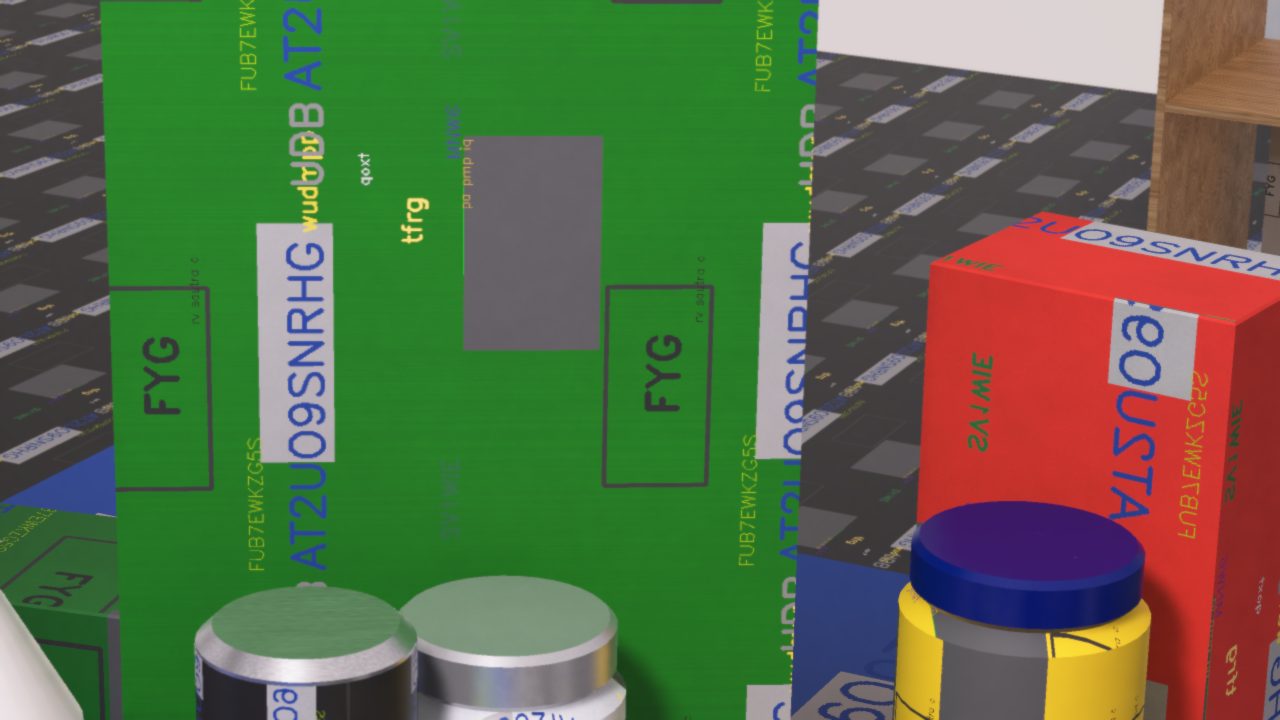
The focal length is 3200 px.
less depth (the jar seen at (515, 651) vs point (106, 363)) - the jar seen at (515, 651)
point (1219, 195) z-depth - 243.4 centimeters
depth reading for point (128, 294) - 82.5 centimeters
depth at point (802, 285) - 83.9 centimeters
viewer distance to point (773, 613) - 86.8 centimeters
